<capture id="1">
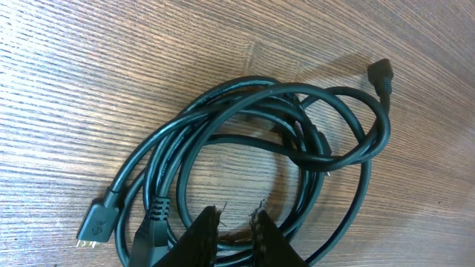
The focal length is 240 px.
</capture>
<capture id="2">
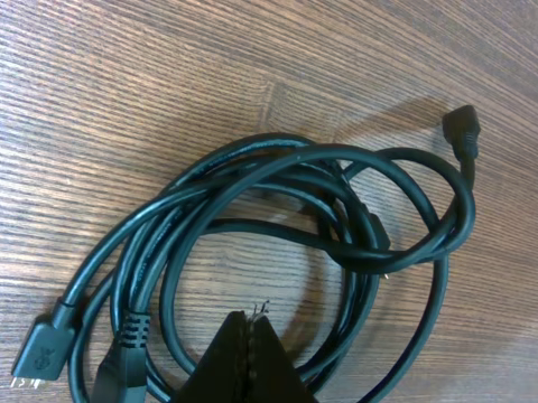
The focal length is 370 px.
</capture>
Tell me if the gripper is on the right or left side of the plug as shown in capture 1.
Right.

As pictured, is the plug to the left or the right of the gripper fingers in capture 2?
Right.

